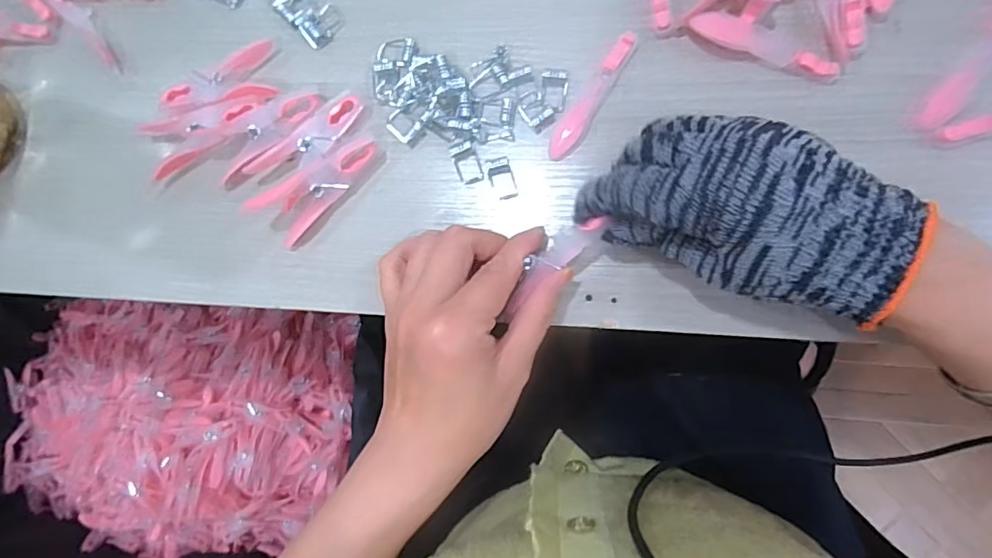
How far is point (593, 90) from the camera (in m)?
0.284
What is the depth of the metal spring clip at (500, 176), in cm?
29.3
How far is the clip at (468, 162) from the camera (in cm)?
29.6
